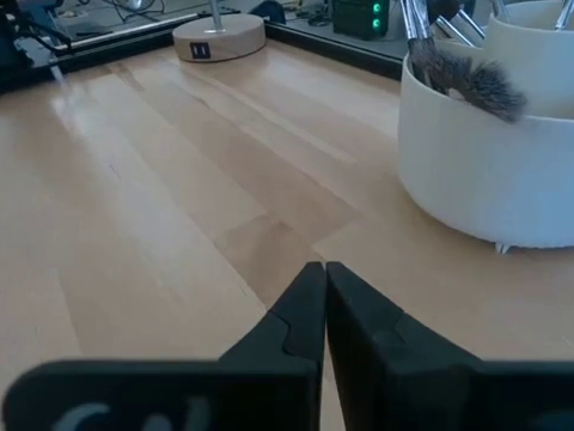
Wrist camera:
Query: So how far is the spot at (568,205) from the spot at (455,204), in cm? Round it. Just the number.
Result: 5
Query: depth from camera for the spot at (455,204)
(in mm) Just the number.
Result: 194
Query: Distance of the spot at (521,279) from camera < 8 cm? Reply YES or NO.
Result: NO
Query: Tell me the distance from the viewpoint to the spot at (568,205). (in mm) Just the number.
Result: 167
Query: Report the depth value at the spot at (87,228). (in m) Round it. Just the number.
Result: 0.24
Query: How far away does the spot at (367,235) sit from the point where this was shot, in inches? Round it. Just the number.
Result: 9
